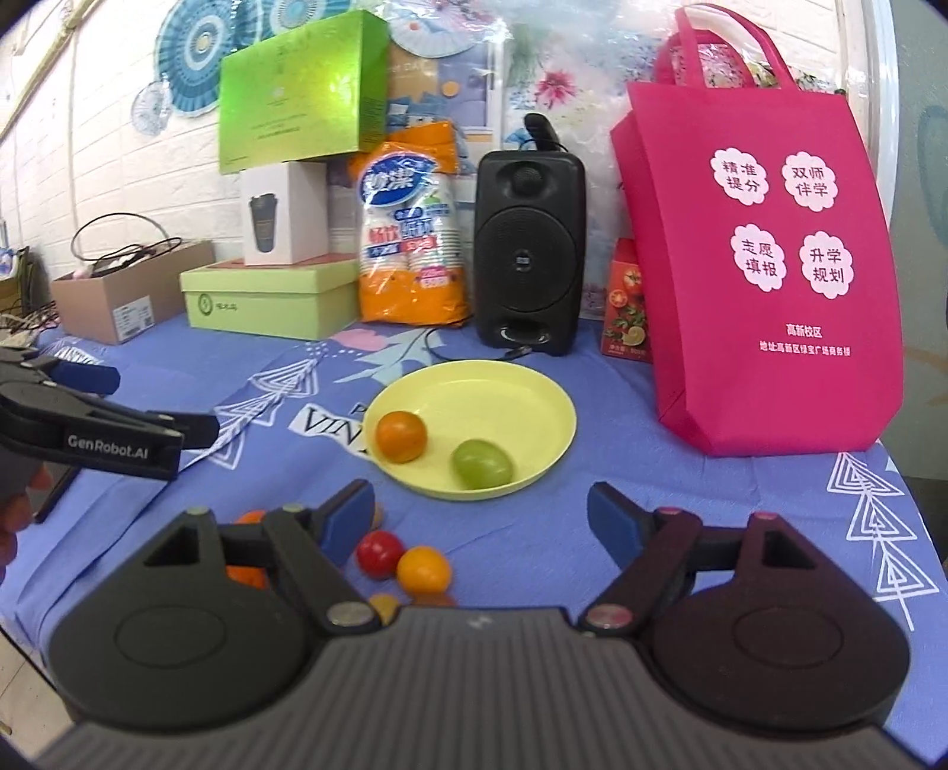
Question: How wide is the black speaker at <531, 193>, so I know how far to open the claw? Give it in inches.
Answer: The black speaker at <531, 193>: about 4.9 inches.

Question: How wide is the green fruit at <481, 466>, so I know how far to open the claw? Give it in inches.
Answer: The green fruit at <481, 466>: about 1.7 inches.

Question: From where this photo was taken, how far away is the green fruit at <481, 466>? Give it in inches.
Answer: About 12.1 inches from the camera.

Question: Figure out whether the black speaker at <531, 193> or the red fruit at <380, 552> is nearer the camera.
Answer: The red fruit, I think.

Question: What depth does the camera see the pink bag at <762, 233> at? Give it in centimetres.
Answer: The pink bag at <762, 233> sits about 37.0 centimetres away.

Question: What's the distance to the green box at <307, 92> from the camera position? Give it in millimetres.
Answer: That's 471 millimetres.

